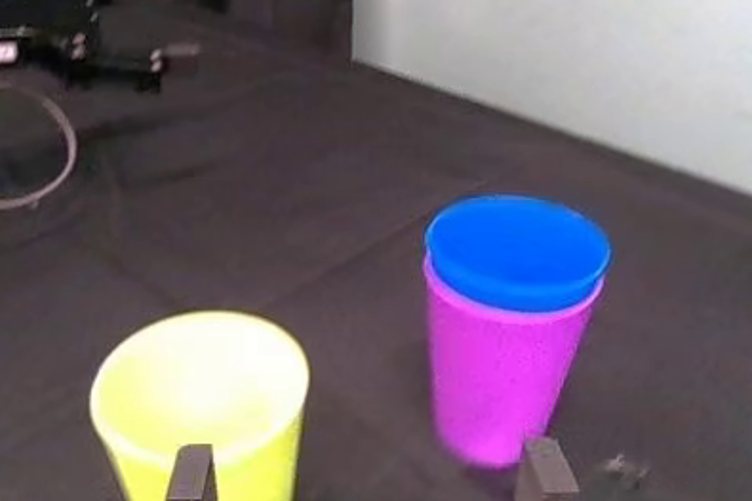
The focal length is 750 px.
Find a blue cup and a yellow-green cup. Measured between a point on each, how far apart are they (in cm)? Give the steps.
Blue cup: at (520, 250), depth: about 30.4 cm
Yellow-green cup: at (202, 429), depth: about 25.6 cm
Offset across the image: about 13.5 cm
Depth offset = 30.4 - 25.6 = 4.8 cm
Straight-line distance = sqrt(offset across the image^2 + depth offset^2) = sqrt(13.5^2 + 4.8^2) = 14.3 cm
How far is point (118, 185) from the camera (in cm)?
50.8
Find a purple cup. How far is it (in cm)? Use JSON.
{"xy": [503, 372], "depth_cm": 26.4}
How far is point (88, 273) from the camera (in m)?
0.419
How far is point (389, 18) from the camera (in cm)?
104.3
